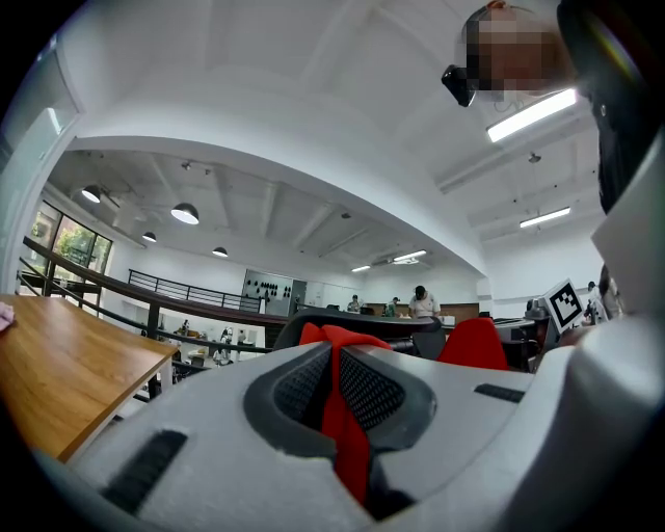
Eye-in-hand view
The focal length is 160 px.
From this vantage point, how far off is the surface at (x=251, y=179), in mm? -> It's about 3373 millimeters away.
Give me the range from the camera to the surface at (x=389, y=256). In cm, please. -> 625.1 centimeters from the camera.
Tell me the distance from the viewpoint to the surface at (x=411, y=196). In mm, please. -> About 2135 millimeters from the camera.
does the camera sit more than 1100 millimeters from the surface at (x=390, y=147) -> yep
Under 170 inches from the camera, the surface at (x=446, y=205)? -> yep
